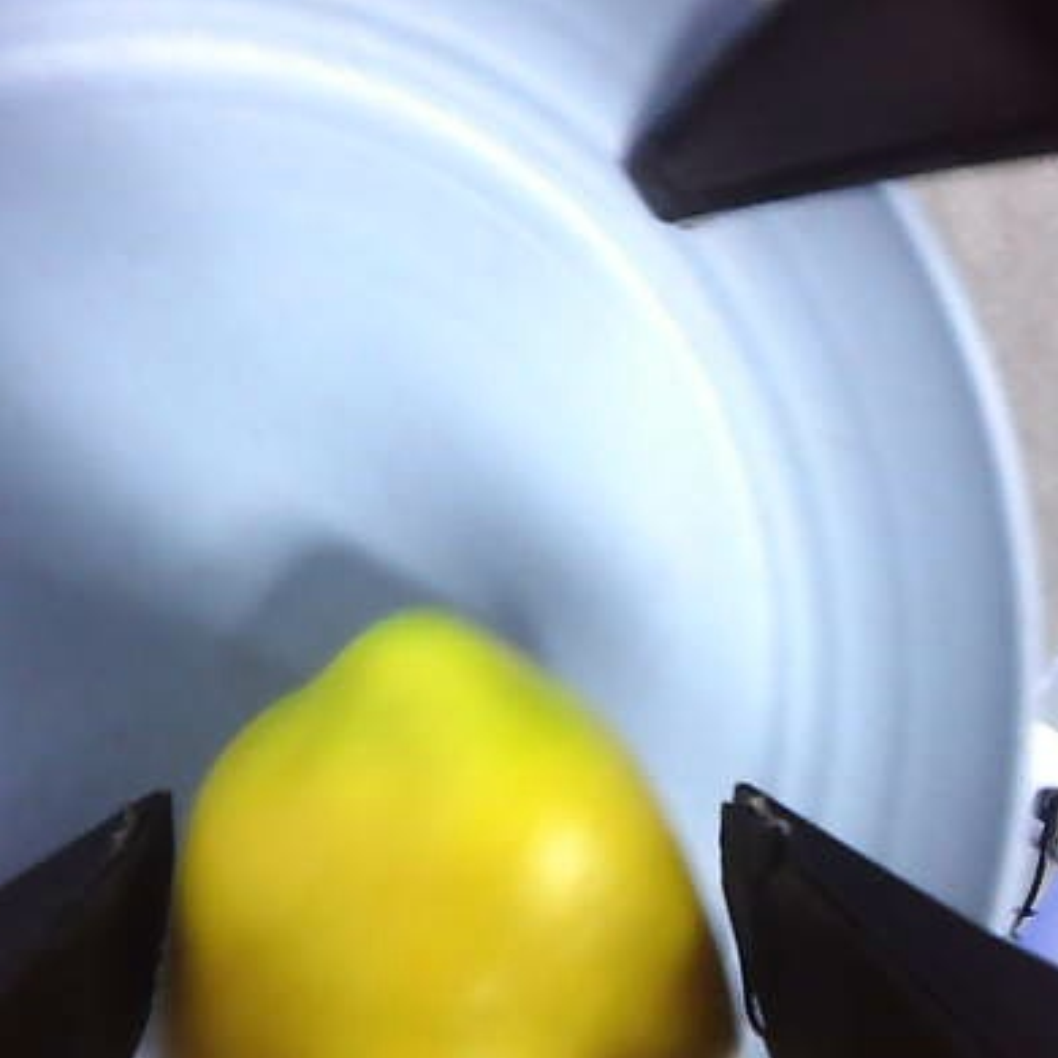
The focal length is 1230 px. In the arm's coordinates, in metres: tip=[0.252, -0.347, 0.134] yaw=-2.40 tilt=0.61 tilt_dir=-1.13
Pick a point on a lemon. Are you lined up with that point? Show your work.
Lemon: pixel (446, 950)
Going straight down, the gripper lands at: (451, 830)
Offset right in the image ≈ -0.005 m
Offset up in the image ≈ -0.012 m
Image right, in the arm's axes = (cos(yaw), sin(yaw)) = (cos(-2.40), sin(-2.40)) = (-0.737, -0.675)
Image up, in the arm's axes = (-sin(yaw), cos(yaw)) = (0.675, -0.737)
Move = offset right * image right + offset up * image up = -0.005 * (-0.737, -0.675) + (-0.012) * (0.675, -0.737) = (-0.004, 0.012) m
New position = tip + move = (0.252, -0.347) + (-0.004, 0.012) = (0.248, -0.335) m
Distance to move = sqrt((-0.004)^2 + 0.012^2) = 0.013 m
Lined up (within 0.02 m)? 0.013 < 0.02, so yes
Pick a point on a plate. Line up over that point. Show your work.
Plate: pixel (52, 392)
Going straight down, the gripper lands at: (451, 830)
Offset right in the image ≈ -0.049 m
Offset up in the image ≈ 0.062 m
Image right, in the arm's axes = (cos(yaw), sin(yaw)) = (cos(-2.40), sin(-2.40)) = (-0.737, -0.675)
Image up, in the arm's axes = (-sin(yaw), cos(yaw)) = (0.675, -0.737)
Move = offset right * image right + offset up * image up = -0.049 * (-0.737, -0.675) + 0.062 * (0.675, -0.737) = (0.078, -0.013) m
New position = tip + move = (0.252, -0.347) + (0.078, -0.013) = (0.330, -0.360) m
Distance to move = sqrt(0.078^2 + (-0.013)^2) = 0.079 m
Lined up before moving (within 0.02 m)? 0.079 >= 0.02, so no
